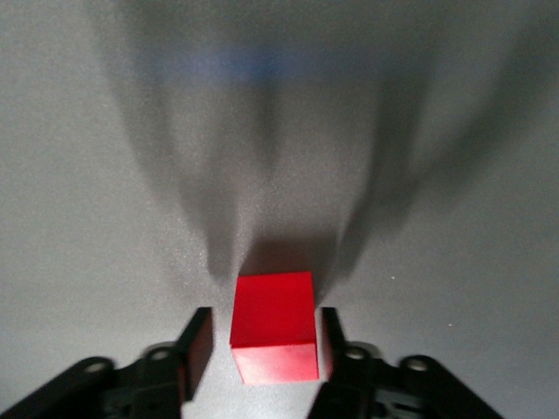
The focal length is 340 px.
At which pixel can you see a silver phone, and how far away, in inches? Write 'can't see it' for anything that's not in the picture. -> can't see it
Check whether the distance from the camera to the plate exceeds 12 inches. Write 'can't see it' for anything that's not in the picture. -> can't see it
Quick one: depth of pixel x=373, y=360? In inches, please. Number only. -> 4.4
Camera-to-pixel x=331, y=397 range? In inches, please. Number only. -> 3.4
